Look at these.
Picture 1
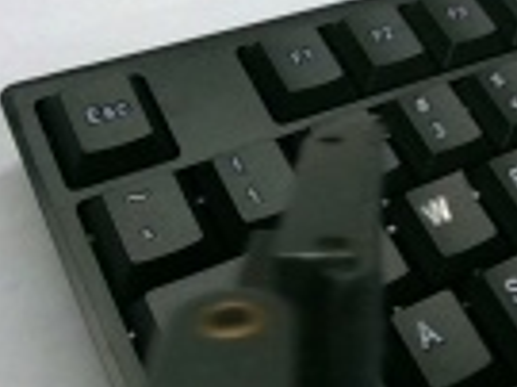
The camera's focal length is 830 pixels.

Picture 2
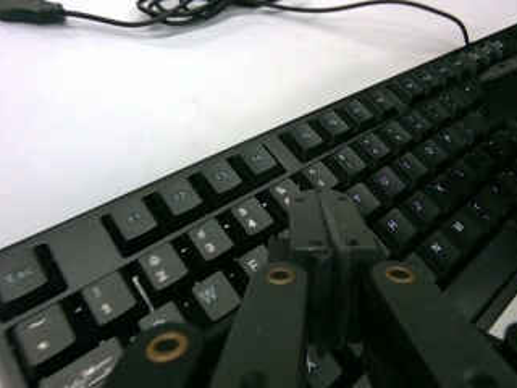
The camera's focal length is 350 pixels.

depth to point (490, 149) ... 7.3 in.
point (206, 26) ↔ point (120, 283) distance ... 7.6 in.
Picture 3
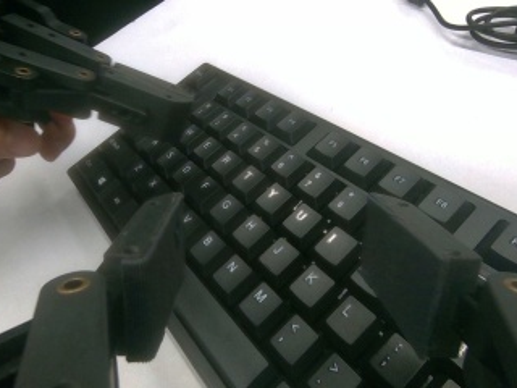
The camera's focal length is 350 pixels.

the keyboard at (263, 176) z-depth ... 6.9 in.
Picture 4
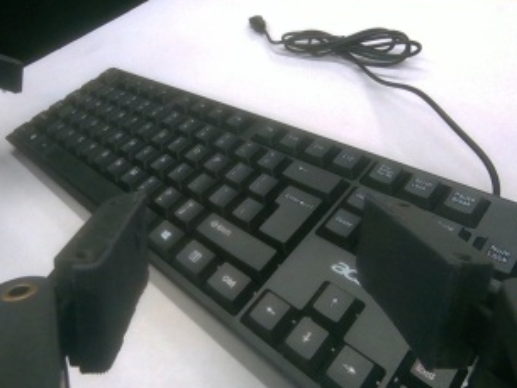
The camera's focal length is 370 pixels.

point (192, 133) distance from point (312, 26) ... 8.9 in.
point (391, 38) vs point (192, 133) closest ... Point (192, 133).
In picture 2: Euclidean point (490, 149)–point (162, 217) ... 7.0 in.
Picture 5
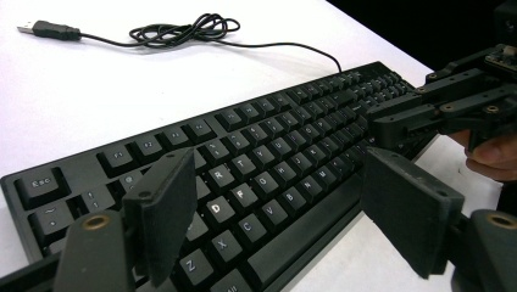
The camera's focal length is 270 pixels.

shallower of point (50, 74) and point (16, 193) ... Point (16, 193).
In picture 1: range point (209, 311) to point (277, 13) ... 5.3 in.
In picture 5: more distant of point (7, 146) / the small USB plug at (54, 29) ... The small USB plug at (54, 29).
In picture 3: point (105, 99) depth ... 6.0 in.
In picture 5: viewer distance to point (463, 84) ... 7.6 in.
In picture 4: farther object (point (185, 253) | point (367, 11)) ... Point (367, 11).
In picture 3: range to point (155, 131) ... 6.5 in.
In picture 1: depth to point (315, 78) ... 6.2 in.
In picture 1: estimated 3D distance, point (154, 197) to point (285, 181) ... 0.9 in.
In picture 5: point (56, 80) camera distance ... 8.2 in.
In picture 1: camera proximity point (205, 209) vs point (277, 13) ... Point (205, 209).
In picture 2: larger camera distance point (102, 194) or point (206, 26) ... Point (206, 26).
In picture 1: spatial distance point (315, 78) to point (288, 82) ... 0.2 in.
